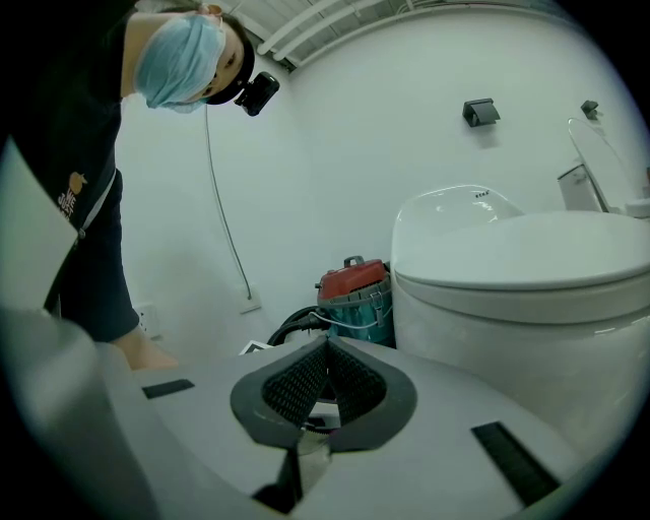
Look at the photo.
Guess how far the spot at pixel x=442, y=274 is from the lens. 9.2 cm
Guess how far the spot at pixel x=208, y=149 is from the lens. 45.9 cm
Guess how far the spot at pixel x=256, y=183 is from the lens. 64.6 cm
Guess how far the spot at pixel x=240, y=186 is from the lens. 57.7 cm
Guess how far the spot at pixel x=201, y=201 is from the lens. 44.2 cm
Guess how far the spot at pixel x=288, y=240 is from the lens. 76.6 cm
